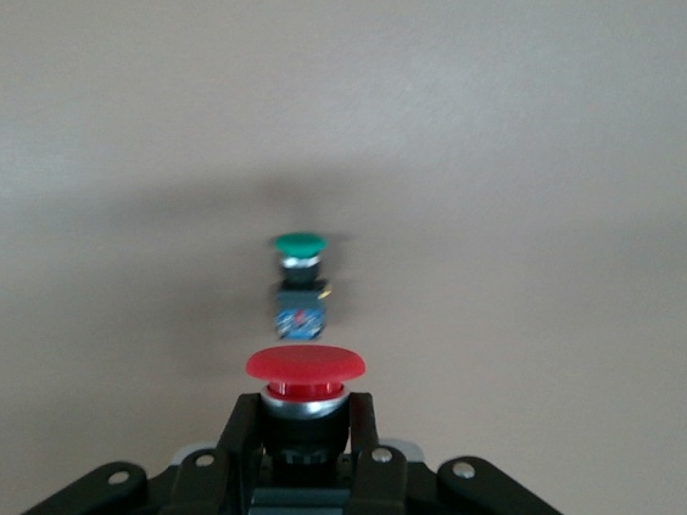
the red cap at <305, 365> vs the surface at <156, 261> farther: The surface at <156, 261>
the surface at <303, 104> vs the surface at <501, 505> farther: The surface at <303, 104>
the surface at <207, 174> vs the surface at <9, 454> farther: The surface at <9, 454>
